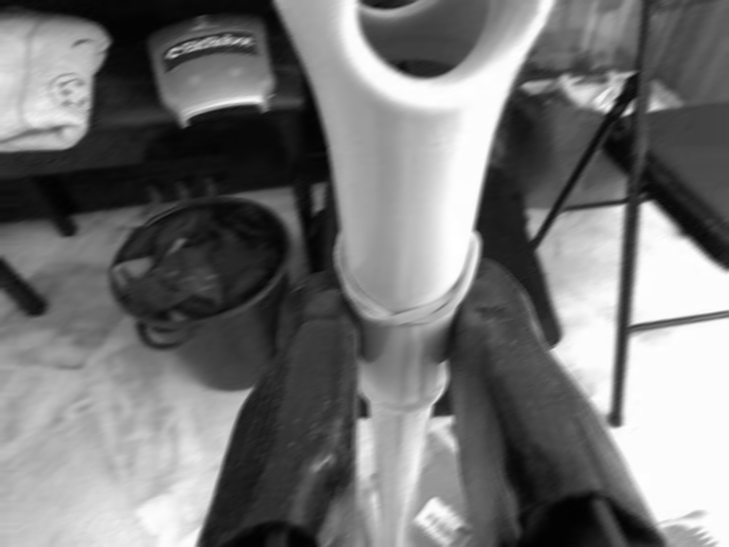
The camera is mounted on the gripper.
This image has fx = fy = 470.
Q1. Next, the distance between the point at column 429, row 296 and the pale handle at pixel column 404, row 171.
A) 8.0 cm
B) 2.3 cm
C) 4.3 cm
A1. B

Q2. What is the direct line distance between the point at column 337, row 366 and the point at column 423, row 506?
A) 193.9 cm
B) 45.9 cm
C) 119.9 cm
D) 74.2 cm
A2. D

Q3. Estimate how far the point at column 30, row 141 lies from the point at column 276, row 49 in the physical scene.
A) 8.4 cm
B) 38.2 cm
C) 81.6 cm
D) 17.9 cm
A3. B

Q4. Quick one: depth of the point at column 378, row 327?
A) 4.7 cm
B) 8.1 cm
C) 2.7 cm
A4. B

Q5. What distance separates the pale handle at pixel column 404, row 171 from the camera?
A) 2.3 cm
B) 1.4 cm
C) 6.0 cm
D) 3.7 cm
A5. C

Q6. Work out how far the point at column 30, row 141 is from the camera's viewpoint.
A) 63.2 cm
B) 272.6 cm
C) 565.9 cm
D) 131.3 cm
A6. A

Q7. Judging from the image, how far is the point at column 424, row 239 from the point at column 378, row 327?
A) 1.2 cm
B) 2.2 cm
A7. B

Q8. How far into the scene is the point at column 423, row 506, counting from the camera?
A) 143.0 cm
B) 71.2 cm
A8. B

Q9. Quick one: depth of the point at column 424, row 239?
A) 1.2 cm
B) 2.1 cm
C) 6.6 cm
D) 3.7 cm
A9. C

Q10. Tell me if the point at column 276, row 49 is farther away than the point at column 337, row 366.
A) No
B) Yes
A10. B

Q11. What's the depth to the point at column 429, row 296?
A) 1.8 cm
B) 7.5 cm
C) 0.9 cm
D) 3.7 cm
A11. B

